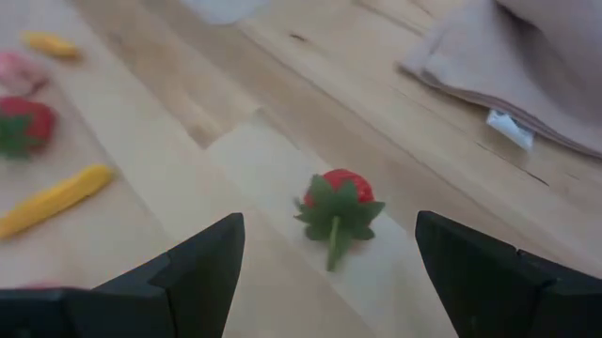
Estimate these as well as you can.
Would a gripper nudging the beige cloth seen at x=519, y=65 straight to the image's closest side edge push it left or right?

Right.

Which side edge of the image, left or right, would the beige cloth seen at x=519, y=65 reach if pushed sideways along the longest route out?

Left.

